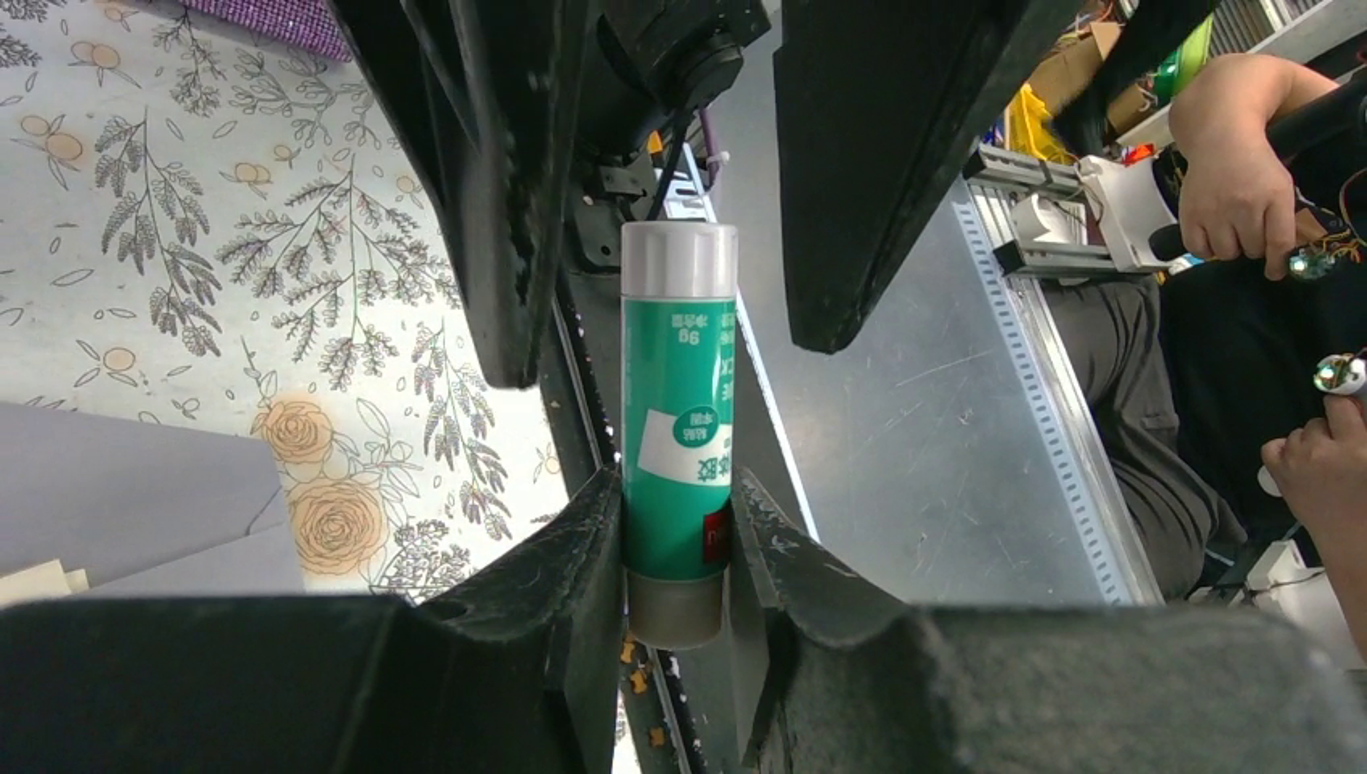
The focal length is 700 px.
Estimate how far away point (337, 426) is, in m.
0.295
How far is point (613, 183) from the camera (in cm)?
40.8
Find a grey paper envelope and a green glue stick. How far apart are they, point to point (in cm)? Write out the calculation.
Grey paper envelope: pixel (129, 495), depth ≈ 24.4 cm
Green glue stick: pixel (676, 253), depth ≈ 10.8 cm
Offset in the image plane ≈ 20.5 cm
Depth offset = 24.4 - 10.8 = 13.6 cm
Straight-line distance = √(offset in the image plane² + depth offset²) = √(20.5² + 13.6²) = 24.6 cm
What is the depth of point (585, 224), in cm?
39.7
